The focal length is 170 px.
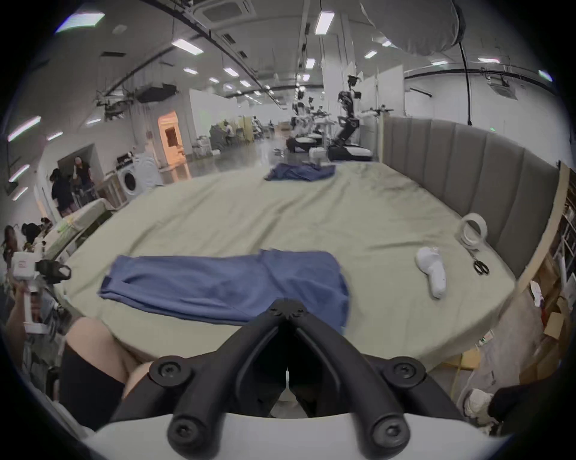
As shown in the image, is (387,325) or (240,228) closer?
(387,325)

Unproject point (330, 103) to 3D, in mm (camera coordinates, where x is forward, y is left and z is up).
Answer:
(4691, -1468, 4356)

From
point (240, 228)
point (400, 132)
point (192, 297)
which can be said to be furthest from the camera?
point (400, 132)

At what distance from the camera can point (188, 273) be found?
1.113ft

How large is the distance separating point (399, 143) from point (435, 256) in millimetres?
840

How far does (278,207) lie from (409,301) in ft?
1.550

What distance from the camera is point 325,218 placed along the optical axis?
19.97 inches

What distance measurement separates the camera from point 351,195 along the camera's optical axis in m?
0.623

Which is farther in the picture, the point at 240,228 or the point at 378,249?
the point at 240,228

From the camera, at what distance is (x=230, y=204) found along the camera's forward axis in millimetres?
648

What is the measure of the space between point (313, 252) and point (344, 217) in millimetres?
191

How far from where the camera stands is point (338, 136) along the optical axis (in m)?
2.372

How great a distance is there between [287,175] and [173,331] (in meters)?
0.786

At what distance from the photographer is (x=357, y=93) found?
1.750 m

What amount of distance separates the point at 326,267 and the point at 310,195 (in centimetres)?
38.3

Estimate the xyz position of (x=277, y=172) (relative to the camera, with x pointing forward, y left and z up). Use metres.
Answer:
(0.865, 0.052, 0.302)

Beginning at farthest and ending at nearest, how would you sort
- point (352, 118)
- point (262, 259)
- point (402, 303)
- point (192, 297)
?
point (352, 118) → point (262, 259) → point (192, 297) → point (402, 303)

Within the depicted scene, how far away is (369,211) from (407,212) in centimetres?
14.8

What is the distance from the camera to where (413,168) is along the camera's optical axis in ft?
2.345

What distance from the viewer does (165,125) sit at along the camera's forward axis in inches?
211.69

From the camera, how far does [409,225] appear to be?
435 mm

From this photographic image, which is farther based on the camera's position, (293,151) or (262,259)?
(293,151)

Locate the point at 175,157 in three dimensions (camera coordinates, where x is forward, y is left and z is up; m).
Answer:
(6.231, 5.102, 3.310)
